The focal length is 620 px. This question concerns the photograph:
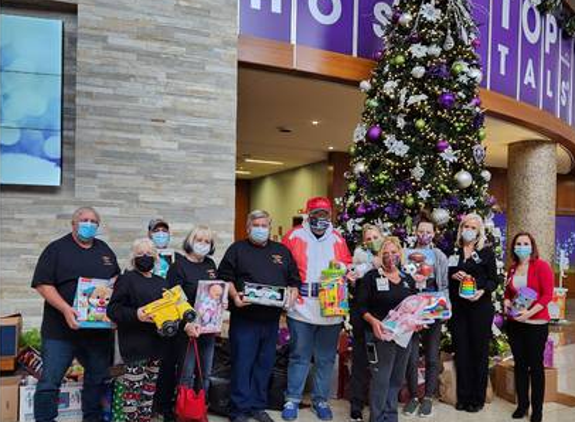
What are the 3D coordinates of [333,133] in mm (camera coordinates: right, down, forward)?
(757, -1236, 10100)

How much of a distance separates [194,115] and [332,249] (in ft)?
7.19

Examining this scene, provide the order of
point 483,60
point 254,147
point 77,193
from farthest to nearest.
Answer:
point 254,147 > point 483,60 > point 77,193

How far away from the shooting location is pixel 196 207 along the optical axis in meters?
5.91

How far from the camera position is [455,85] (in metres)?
5.74

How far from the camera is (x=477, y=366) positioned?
14.8ft

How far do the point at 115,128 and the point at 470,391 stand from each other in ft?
12.3

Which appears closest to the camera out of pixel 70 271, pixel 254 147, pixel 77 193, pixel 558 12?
pixel 70 271

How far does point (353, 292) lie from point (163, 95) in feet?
8.93

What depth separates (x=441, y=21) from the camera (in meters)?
5.83

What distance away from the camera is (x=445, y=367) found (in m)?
4.80

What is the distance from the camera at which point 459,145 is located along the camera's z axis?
18.7 feet

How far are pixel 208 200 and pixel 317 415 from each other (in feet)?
7.98

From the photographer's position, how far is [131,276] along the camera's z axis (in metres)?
3.64

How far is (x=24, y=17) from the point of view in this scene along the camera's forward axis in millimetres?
5506

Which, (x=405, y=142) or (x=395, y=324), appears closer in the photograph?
(x=395, y=324)

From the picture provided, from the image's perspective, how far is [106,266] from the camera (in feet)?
12.9

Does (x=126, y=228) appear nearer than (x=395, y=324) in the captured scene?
No

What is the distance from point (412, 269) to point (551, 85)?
6.65 m

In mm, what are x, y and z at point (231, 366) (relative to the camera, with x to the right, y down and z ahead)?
(-373, 1052, 4204)

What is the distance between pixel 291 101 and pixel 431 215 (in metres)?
3.19

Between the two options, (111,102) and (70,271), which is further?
(111,102)

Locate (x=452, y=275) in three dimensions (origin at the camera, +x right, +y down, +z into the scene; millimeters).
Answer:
(1198, 469, 4439)
